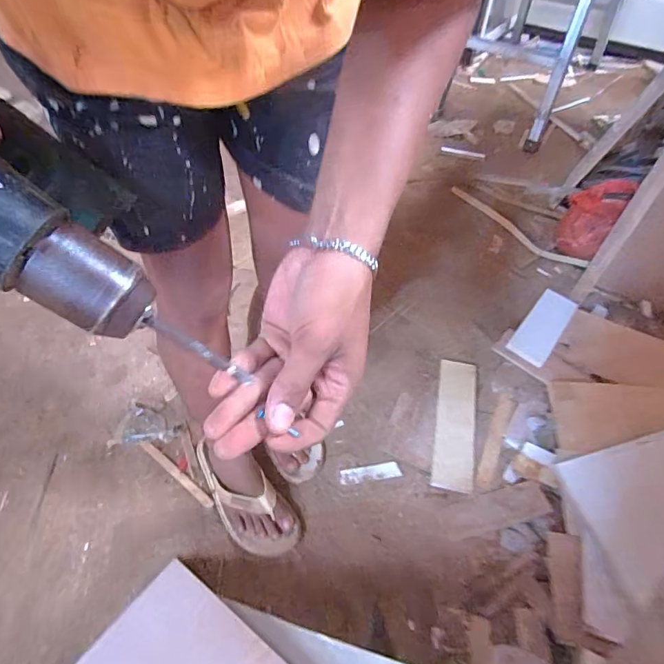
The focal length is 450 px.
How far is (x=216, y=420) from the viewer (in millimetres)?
267

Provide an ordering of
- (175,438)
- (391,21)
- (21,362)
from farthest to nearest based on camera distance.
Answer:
1. (21,362)
2. (175,438)
3. (391,21)

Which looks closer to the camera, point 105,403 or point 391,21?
point 391,21

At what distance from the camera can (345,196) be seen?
12.12 inches

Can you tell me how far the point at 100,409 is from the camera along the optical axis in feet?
3.162

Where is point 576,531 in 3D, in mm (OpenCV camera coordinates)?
(406, 332, 766)

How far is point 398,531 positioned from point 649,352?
0.730 m

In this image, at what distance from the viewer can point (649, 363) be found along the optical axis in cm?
104.6

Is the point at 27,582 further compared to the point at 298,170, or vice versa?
the point at 27,582

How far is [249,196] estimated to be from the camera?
58.6cm

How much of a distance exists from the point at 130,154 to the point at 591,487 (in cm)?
85.3

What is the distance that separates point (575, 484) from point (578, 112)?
1.672 meters

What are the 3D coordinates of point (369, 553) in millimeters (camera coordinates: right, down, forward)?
(69, 403, 834)

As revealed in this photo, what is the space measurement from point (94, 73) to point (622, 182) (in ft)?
4.022

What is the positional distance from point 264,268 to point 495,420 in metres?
0.630

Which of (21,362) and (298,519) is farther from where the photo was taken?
(21,362)

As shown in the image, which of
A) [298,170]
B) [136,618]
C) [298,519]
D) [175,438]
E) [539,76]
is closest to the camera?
[298,170]

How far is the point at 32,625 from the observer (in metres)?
0.711

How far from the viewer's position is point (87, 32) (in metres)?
0.386

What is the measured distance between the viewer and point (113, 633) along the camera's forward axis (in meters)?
0.702

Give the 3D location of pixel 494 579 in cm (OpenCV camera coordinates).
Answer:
(27.9, 42.6, 79.3)

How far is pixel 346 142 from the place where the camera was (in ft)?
1.043

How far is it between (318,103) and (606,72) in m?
2.192
